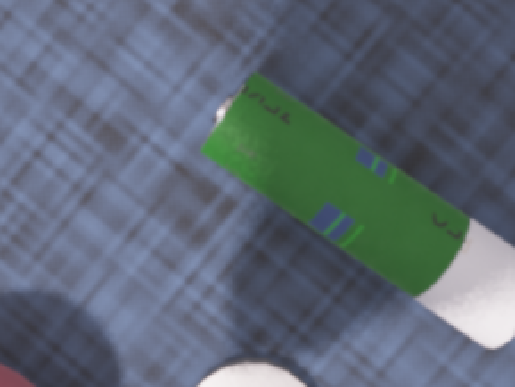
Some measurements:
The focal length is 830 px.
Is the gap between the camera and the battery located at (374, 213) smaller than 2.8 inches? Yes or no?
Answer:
No
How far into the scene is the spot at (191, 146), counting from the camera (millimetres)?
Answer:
164 millimetres
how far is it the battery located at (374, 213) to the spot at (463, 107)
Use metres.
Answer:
0.033 metres
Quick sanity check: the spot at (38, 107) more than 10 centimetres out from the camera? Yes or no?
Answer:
Yes
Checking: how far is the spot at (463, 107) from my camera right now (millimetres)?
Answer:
165 millimetres
